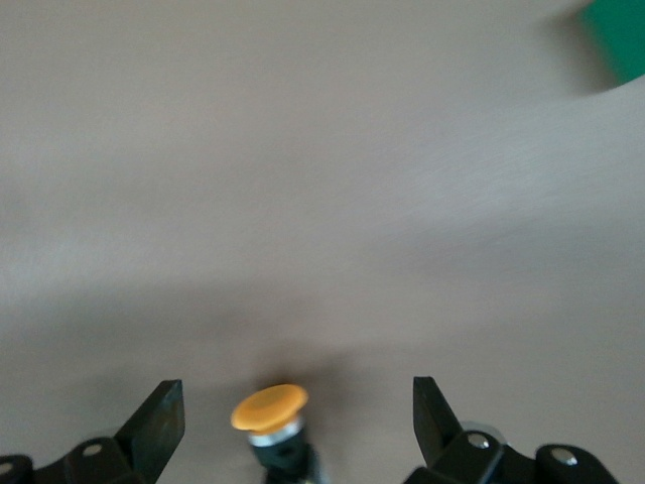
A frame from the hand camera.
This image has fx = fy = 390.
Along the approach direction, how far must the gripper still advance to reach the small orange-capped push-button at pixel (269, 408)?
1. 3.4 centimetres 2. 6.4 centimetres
1. 3.4 centimetres
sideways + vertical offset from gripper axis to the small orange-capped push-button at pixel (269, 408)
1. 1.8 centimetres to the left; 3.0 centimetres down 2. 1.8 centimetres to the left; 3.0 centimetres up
1. 1.8 centimetres to the left; 3.0 centimetres down
